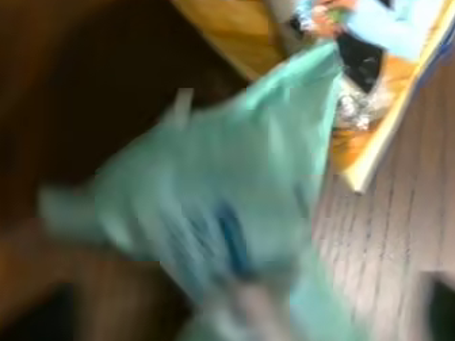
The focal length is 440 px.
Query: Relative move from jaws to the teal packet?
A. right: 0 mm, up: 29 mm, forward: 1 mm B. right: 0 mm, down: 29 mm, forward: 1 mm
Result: A.
